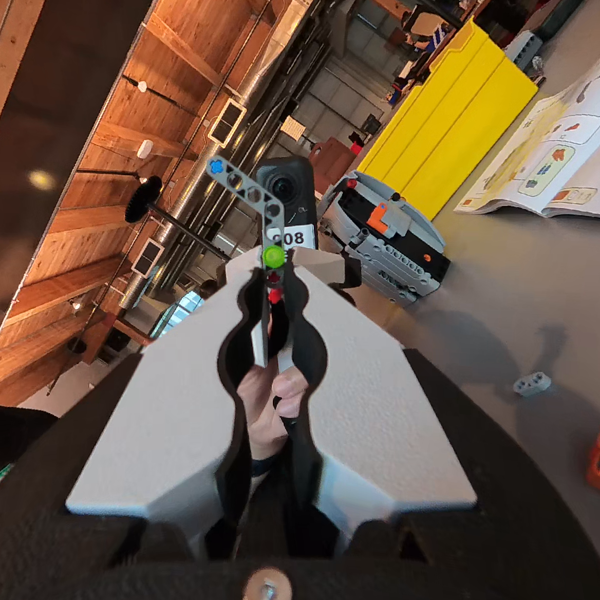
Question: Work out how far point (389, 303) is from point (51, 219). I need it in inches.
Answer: It comes to 161.6 inches.

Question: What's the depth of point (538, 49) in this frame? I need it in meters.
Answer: Point (538, 49) sits about 0.539 meters away.

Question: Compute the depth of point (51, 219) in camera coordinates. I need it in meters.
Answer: 3.701 meters, roughly.

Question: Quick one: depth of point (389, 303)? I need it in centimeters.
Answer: Somewhere near 44.8 centimeters.

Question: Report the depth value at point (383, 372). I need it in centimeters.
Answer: Around 9.0 centimeters.

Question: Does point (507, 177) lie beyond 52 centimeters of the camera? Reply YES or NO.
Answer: NO

